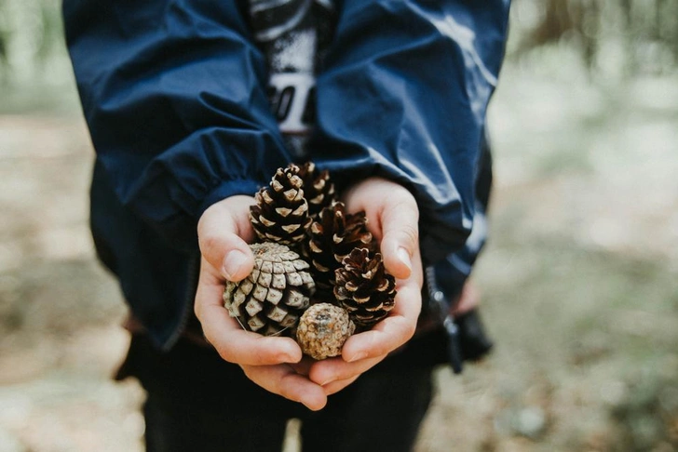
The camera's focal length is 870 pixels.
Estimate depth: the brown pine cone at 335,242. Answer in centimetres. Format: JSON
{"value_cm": 47.4}
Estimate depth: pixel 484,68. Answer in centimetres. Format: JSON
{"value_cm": 51.8}
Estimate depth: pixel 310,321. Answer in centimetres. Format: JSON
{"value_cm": 45.3}
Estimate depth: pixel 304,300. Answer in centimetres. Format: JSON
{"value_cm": 47.0}
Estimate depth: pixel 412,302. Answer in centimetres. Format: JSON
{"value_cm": 46.6}
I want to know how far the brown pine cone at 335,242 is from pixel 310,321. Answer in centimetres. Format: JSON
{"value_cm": 4.8}
